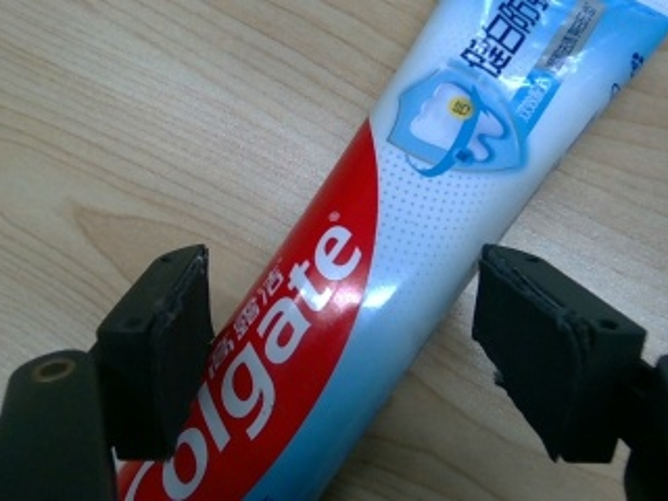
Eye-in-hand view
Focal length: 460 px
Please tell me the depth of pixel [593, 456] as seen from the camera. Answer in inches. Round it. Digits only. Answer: 3
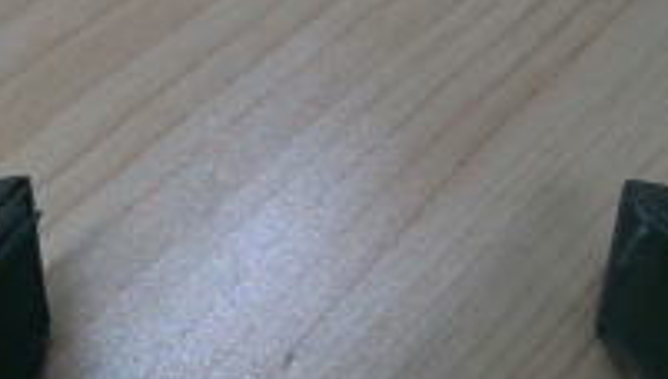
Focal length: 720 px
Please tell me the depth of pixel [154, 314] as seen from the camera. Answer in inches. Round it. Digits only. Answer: 4
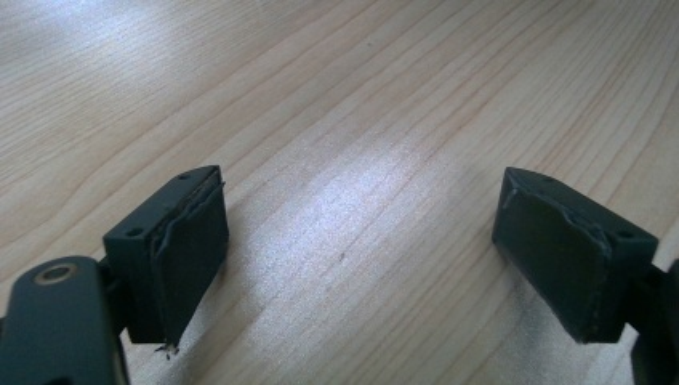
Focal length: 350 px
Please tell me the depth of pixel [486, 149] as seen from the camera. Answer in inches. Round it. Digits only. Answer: 5
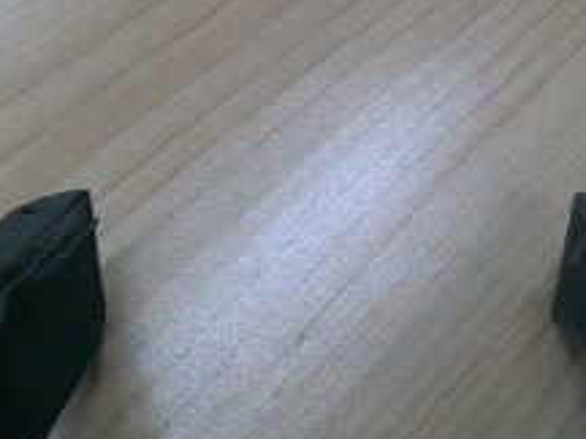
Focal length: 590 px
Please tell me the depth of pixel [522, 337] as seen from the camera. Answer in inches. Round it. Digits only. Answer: 4
